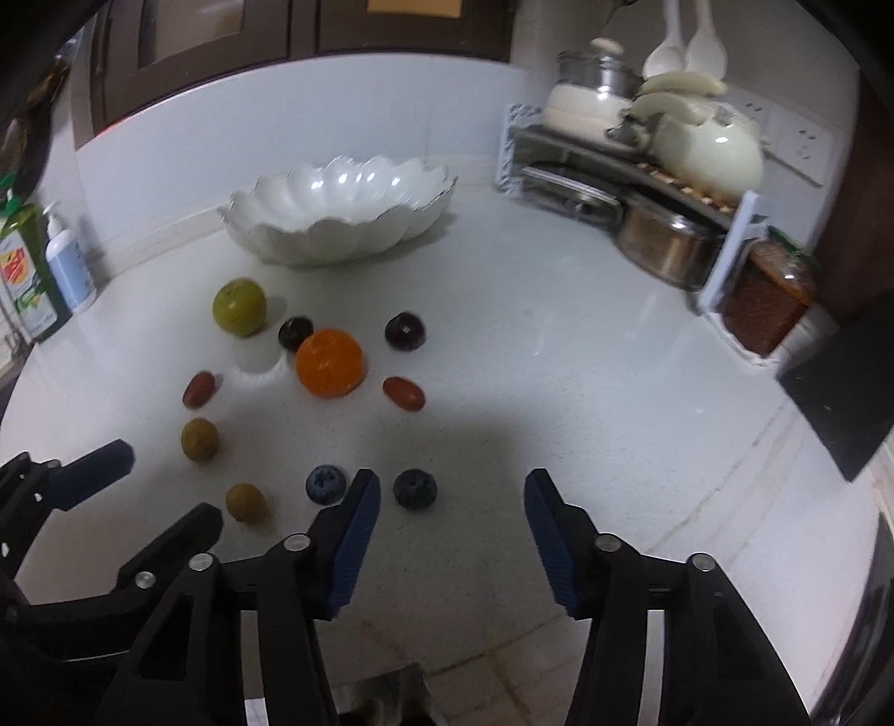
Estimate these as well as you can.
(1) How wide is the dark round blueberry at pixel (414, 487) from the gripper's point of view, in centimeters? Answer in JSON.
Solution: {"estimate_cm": 2.3}
